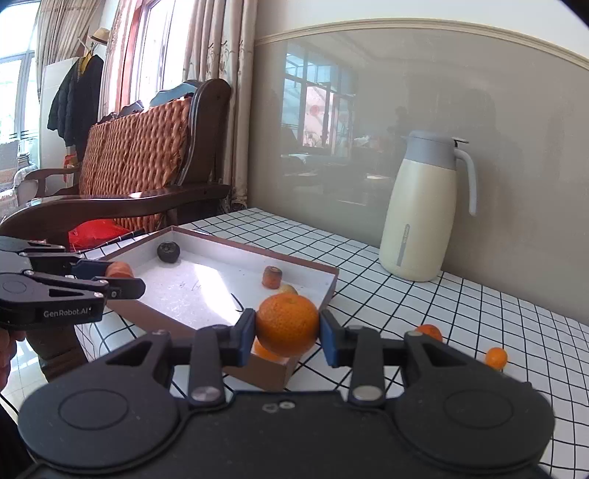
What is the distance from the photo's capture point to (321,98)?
62.4 centimetres

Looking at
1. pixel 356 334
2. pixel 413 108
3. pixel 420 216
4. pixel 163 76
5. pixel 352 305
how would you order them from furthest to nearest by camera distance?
pixel 163 76 → pixel 413 108 → pixel 420 216 → pixel 352 305 → pixel 356 334

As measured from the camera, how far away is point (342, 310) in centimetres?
38.2

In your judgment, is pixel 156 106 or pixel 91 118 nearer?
pixel 156 106

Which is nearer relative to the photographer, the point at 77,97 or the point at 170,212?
the point at 170,212

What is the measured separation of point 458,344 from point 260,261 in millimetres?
327

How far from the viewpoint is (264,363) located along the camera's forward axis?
227 millimetres

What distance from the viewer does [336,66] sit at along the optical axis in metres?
0.569

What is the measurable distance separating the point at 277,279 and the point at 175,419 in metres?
0.363

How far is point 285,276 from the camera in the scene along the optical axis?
43.1 centimetres

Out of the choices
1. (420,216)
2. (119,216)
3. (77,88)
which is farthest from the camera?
(77,88)

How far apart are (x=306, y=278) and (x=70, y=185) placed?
8.241 ft

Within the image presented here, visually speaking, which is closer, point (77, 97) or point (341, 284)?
point (341, 284)

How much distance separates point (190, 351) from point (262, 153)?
77.9 centimetres

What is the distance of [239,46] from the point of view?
2.207 feet

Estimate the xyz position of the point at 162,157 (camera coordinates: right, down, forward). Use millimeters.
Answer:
(-394, -293, 766)

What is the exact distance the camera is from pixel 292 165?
2.420 ft

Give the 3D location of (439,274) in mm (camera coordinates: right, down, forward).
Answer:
(312, 49, 502)

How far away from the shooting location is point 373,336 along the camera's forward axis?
88 mm

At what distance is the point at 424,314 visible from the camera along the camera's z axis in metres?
0.376

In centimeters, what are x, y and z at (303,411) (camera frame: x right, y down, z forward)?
(0.3, 3.5, 5.2)

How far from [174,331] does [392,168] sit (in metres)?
0.536

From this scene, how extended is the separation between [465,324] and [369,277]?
0.633ft
